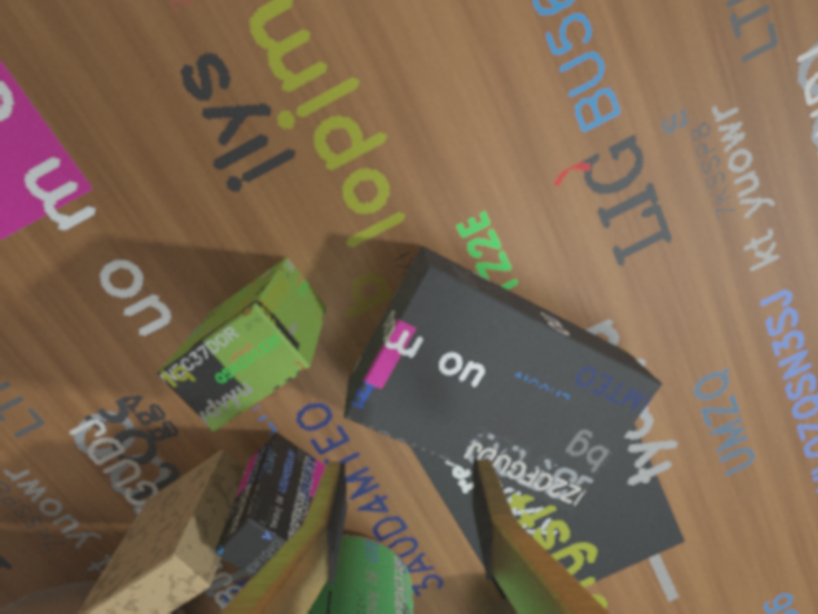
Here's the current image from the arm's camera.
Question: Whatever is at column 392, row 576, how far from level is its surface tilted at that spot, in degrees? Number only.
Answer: 90

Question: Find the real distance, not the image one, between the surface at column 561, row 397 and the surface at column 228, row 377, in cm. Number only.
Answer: 11.7

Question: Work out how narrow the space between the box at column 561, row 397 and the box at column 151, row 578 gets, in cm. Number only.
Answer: 6.1

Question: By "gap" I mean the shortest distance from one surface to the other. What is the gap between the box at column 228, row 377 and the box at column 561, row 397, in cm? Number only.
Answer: 2.2

